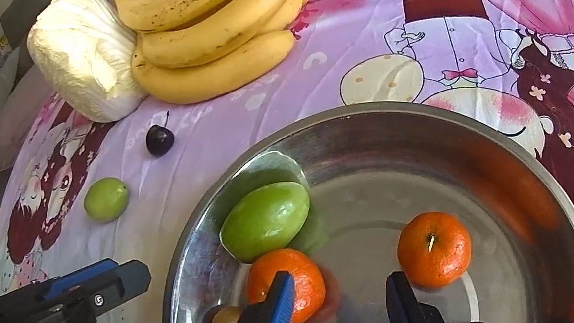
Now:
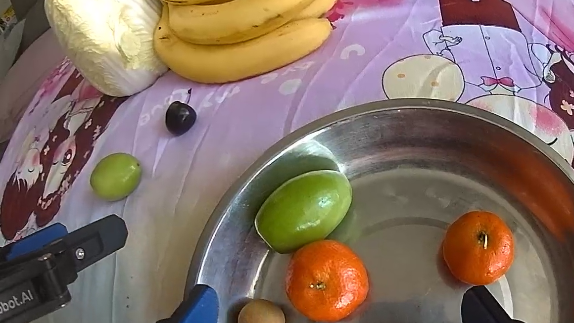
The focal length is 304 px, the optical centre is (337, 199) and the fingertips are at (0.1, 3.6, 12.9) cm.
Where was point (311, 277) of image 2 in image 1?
[264, 286]
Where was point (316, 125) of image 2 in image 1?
[272, 139]
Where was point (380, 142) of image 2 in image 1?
[335, 150]
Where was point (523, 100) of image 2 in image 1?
[487, 91]
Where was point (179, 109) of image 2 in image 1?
[158, 133]
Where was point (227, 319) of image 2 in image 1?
out of view
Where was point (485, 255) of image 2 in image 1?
[434, 257]
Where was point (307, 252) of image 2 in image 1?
[263, 261]
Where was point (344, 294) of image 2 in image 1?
[296, 299]
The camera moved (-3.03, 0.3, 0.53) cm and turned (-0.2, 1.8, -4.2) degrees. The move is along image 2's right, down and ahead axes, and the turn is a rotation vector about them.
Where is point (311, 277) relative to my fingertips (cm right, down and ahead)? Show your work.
Same point in image 1: (264, 286)
Lens distortion: small
Corrected for the turn = (264, 286) rotated by (0.2, -1.8, 4.2) degrees = (248, 280)
Shift in x = 248 - 311 = -63 px
Pixels from centre = 248 - 337 = -89 px
Depth = (focal length * move right - pixels from centre * move ahead) / shift = (304 * (-3.03) - (-89) * 0.53) / (-63) = (-921.12 - (-47.17)) / (-63) = -873.95 / (-63) = 13.9 cm
Right of the camera = (x - centre x) * depth / focal length = (311 - 337) * 13.9 / 304 = -1.2 cm
Down from the camera = (y - centre y) * depth / focal length = (277 - 199) * 13.9 / 304 = 3.6 cm
From the fingertips = (right, down, depth) - fingertips = (-1.2, 3.6, 13.9) - (0.1, 3.6, 12.9) = (-1.3, 0.0, 1.0) cm
Between the fingers? maybe
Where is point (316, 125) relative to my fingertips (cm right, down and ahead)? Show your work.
Same point in image 1: (272, 139)
Lens distortion: small
Corrected for the turn = (272, 139) rotated by (0.2, -1.8, 4.2) degrees = (267, 132)
Shift in x = 267 - 316 = -49 px
Pixels from centre = 267 - 337 = -70 px
Depth = (focal length * move right - pixels from centre * move ahead) / shift = (304 * (-3.03) - (-70) * 0.53) / (-49) = (-921.12 - (-37.1)) / (-49) = -884.02 / (-49) = 18.0 cm
Right of the camera = (x - centre x) * depth / focal length = (316 - 337) * 18.0 / 304 = -1.2 cm
Down from the camera = (y - centre y) * depth / focal length = (125 - 199) * 18.0 / 304 = -4.4 cm
From the fingertips = (right, down, depth) - fingertips = (-1.2, -4.4, 18.0) - (0.1, 3.6, 12.9) = (-1.3, -8.0, 5.1) cm
Between the fingers? no
